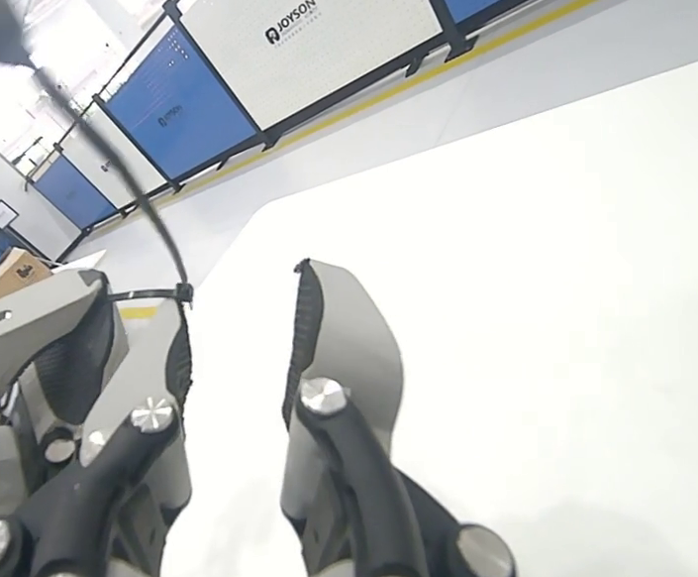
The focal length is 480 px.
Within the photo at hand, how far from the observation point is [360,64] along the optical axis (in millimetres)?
2541

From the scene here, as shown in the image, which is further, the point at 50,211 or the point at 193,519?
the point at 50,211

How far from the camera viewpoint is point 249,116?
296.2 cm

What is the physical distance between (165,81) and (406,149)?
192.1cm

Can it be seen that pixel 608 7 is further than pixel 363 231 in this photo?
Yes

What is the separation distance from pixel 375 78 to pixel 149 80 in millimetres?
1557

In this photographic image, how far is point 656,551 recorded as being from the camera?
0.667 feet

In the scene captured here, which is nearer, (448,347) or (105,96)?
(448,347)

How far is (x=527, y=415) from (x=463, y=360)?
0.180ft

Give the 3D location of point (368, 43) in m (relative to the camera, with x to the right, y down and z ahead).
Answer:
(0.082, -1.264, 2.439)

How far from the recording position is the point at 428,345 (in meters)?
0.334

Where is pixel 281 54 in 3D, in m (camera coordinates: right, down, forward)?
(-0.391, -1.342, 2.582)

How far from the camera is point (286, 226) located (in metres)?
0.592

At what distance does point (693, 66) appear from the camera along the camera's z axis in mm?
394

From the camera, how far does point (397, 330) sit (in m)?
0.359

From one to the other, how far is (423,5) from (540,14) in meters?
0.495

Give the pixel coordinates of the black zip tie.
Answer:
(130, 181)

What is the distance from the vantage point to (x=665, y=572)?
19.8cm
